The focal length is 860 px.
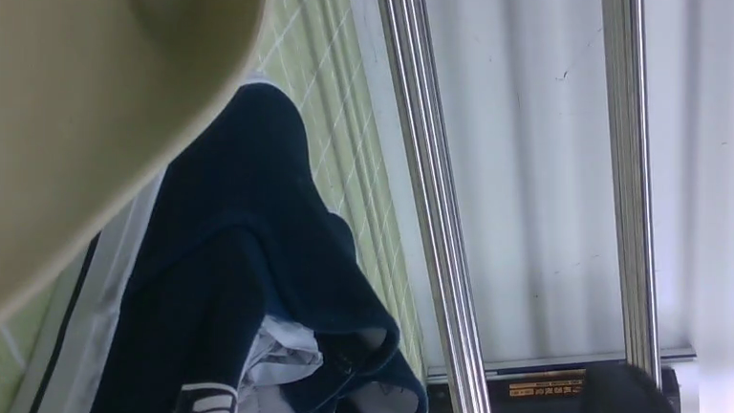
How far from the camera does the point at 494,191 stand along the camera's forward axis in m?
0.915

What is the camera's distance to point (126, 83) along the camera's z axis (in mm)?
283

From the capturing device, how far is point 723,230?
88.5 cm

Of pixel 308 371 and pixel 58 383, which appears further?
pixel 308 371

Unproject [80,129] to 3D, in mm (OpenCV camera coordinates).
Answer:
(-86, -23, 262)

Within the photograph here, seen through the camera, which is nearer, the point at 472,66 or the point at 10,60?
the point at 10,60

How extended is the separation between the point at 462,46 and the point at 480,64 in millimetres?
26

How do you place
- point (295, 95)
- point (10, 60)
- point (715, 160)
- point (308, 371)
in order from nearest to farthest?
point (10, 60)
point (308, 371)
point (295, 95)
point (715, 160)

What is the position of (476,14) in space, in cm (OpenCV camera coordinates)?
(10.5, -18.4, 82.7)

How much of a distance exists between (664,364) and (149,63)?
0.820 meters

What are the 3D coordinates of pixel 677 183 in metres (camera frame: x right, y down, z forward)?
(0.313, -0.024, 0.867)

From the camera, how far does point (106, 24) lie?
285mm

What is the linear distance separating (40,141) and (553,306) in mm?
802

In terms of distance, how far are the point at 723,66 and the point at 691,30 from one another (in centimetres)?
4.8

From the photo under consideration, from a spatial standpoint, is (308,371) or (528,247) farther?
(528,247)

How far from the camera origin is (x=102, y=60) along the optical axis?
280 millimetres

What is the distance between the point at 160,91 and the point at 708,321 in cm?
81.0

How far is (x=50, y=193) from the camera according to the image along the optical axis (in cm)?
24.1

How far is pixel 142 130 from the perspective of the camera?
0.894 feet

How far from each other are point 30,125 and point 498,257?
0.758 m

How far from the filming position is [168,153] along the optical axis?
0.868 feet

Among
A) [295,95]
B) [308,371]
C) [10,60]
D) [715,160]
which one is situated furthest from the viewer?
[715,160]

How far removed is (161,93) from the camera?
0.281 meters
